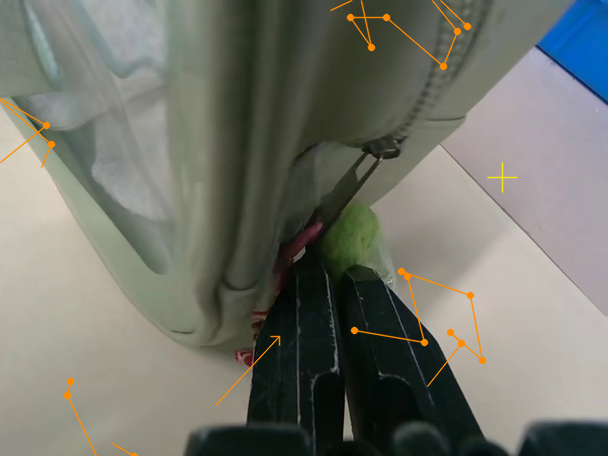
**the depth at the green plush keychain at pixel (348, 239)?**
89 millimeters

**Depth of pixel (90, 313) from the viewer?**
123 millimeters

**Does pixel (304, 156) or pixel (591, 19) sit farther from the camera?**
pixel (591, 19)

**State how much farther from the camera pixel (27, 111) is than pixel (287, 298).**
46 millimeters

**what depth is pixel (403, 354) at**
62 millimeters

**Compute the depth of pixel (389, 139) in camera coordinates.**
68 millimeters

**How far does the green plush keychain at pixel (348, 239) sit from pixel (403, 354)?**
33 millimeters

